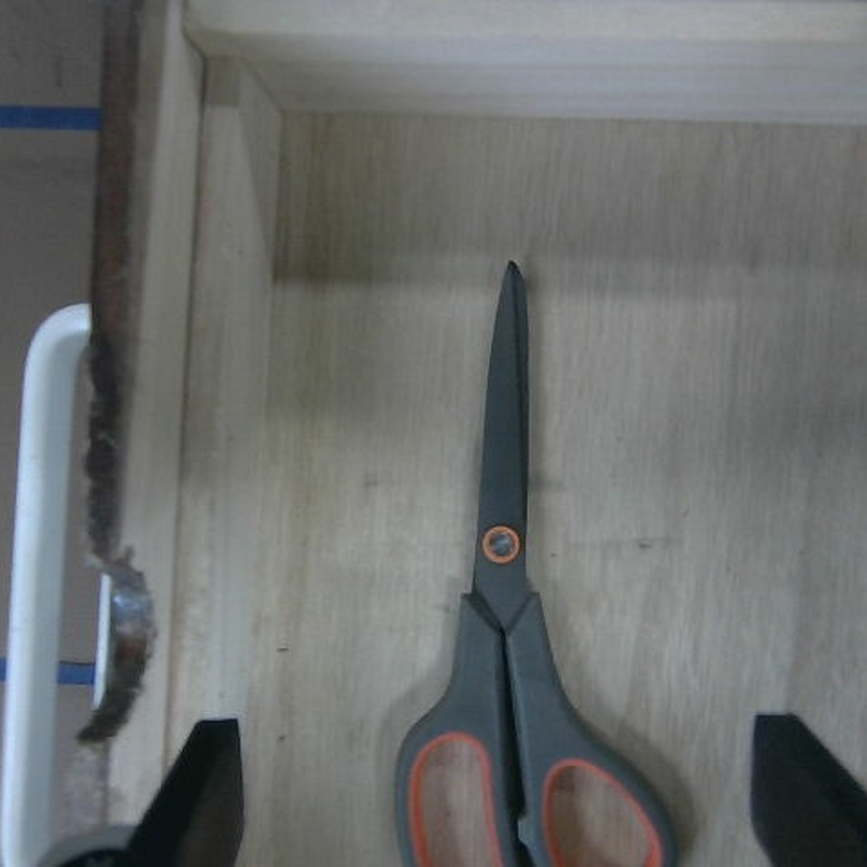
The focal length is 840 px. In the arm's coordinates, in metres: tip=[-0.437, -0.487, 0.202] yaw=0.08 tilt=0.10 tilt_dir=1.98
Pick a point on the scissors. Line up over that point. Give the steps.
Scissors: pixel (503, 708)
Spot straight below the gripper: (478, 633)
Gap right in the picture ≈ 0.007 m
Gap up in the picture ≈ -0.022 m
Picture right, in the arm's axes = (cos(yaw), sin(yaw)) = (cos(0.08), sin(0.08)) = (0.997, 0.080)
Picture up, in the arm's axes = (-sin(yaw), cos(yaw)) = (-0.080, 0.997)
Move = gap right * picture right + gap up * picture up = 0.007 * (0.997, 0.080) + (-0.022) * (-0.080, 0.997) = (0.009, -0.021) m
Target = tip + move = (-0.437, -0.487) + (0.009, -0.021) = (-0.428, -0.508) m
Length of the move = sqrt(0.009^2 + (-0.021)^2) = 0.023 m
Lined up already (within 0.02 m)? 0.023 >= 0.02, so no
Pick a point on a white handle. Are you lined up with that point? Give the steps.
White handle: pixel (62, 338)
Spot straight below the gripper: (478, 633)
Gap right in the picture ≈ -0.112 m
Gap up in the picture ≈ 0.084 m
Picture right, in the arm's axes = (cos(yaw), sin(yaw)) = (cos(0.08), sin(0.08)) = (0.997, 0.080)
Picture up, in the arm's axes = (-sin(yaw), cos(yaw)) = (-0.080, 0.997)
Move = gap right * picture right + gap up * picture up = -0.112 * (0.997, 0.080) + 0.084 * (-0.080, 0.997) = (-0.118, 0.075) m
Target = tip + move = (-0.437, -0.487) + (-0.118, 0.075) = (-0.555, -0.412) m
Length of the move = sqrt((-0.118)^2 + 0.075^2) = 0.140 m
Lined up (within 0.02 m)? 0.140 >= 0.02, so no
